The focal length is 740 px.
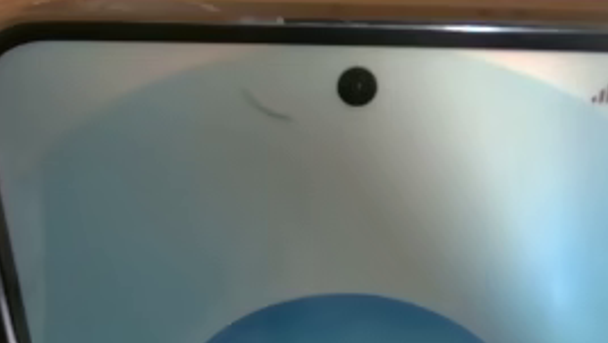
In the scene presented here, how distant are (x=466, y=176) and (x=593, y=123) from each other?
1.2 centimetres

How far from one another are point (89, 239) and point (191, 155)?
14 mm

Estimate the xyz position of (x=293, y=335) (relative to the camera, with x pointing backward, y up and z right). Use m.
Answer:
(-0.075, -0.017, -0.001)

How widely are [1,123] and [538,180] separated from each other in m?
0.050

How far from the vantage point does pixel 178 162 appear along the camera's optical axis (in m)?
0.070

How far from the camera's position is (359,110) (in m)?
0.068

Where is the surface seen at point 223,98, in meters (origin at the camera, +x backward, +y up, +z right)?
(-0.069, 0.006, -0.007)

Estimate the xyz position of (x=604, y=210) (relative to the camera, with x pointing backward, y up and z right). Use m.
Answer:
(-0.069, -0.004, 0.029)

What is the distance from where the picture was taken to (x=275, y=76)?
6.8 cm

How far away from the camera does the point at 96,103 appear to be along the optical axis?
0.069 metres

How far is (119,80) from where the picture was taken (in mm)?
69

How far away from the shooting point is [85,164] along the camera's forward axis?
7.1 cm

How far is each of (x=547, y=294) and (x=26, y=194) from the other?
5.2 cm

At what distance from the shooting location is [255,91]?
0.224 feet

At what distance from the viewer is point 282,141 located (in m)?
0.069

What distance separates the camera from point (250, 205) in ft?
0.234

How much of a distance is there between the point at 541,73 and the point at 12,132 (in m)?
0.049

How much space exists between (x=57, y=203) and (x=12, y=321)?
0.015 m
